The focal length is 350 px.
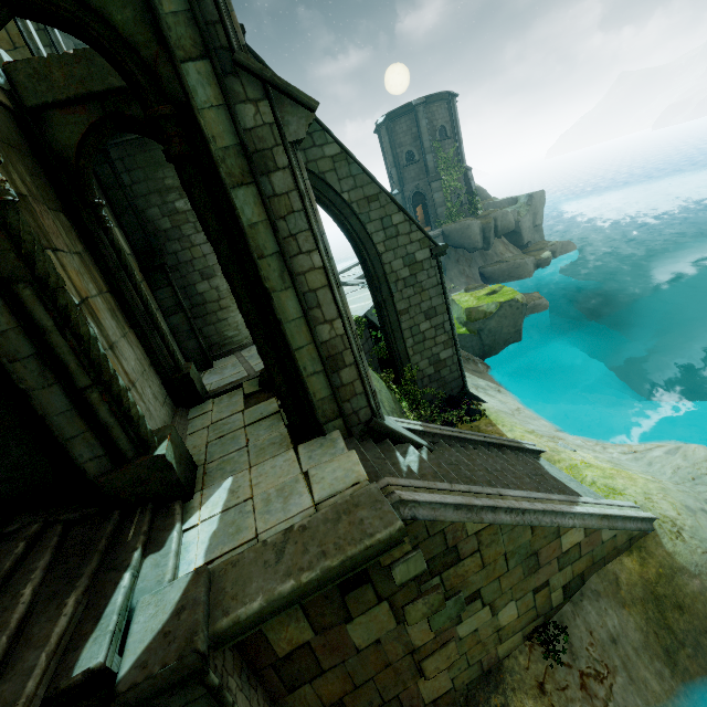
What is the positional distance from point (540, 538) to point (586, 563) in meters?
1.49

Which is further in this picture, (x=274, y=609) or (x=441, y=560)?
(x=441, y=560)

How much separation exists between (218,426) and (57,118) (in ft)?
23.0

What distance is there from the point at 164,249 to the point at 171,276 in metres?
0.94

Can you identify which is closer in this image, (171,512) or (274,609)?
(274,609)

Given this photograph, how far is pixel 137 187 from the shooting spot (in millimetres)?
11375

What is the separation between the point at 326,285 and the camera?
18.5 feet

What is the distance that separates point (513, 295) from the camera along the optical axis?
16078mm

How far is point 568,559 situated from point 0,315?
9.02 meters

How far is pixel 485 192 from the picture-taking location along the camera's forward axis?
3569cm

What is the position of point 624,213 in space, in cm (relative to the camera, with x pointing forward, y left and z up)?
(5984, -4591, 2366)

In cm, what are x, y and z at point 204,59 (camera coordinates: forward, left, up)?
(438, 184, 365)

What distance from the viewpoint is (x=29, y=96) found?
268 inches

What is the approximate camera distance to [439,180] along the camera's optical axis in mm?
29062

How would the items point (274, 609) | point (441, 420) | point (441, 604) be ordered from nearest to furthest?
point (274, 609)
point (441, 604)
point (441, 420)

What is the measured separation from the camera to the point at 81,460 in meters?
5.04

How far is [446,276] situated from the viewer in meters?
29.1

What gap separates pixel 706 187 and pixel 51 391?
7939 cm

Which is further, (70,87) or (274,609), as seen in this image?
(70,87)

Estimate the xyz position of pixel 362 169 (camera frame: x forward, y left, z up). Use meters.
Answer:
(9.21, -0.24, 4.79)

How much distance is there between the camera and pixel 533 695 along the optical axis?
5812 millimetres

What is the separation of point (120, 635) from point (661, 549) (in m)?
8.43

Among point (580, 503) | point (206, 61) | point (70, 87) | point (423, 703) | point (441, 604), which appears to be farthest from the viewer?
point (70, 87)
